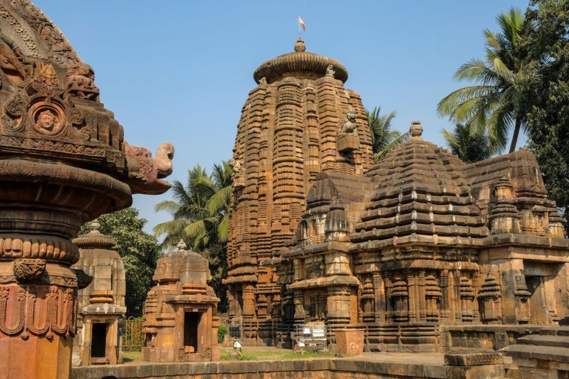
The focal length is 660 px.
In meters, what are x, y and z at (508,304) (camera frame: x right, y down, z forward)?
(5.85, 3.00, 17.28)

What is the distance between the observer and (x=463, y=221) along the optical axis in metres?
18.4

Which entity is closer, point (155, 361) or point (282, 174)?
point (155, 361)

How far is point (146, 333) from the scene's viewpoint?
712 inches

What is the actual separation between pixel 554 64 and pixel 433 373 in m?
16.4

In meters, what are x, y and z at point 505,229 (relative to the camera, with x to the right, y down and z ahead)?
(5.95, 1.08, 17.80)

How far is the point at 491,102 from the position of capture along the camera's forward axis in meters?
29.1

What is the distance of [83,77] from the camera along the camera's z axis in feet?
17.4

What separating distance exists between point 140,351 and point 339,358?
1028 cm

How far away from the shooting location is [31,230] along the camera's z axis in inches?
197

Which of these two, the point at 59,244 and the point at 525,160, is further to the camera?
the point at 525,160

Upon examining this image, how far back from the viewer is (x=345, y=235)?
63.3 ft

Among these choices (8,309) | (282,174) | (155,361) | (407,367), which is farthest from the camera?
(282,174)

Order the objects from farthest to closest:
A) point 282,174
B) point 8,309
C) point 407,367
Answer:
point 282,174, point 407,367, point 8,309

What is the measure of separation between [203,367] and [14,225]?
10752 mm

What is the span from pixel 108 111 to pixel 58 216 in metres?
0.91

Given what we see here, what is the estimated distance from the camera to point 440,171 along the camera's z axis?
19.9 m

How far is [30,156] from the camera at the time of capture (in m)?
4.75

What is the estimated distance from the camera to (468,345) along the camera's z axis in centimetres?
1633

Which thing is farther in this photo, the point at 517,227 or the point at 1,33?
the point at 517,227

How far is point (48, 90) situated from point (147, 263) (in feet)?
131

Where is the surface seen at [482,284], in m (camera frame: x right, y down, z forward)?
(5.38, 2.59, 18.02)

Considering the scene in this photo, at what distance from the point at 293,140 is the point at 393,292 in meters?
11.1
